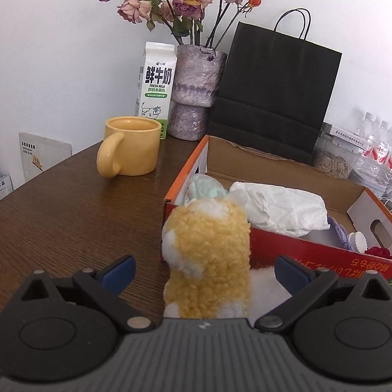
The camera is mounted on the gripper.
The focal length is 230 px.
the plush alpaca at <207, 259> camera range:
12.1 cm.
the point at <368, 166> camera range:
50.1 cm.
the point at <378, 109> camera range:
45.9 cm.
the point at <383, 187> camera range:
44.2 cm.
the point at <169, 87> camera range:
47.3 cm.
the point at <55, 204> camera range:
25.6 cm.
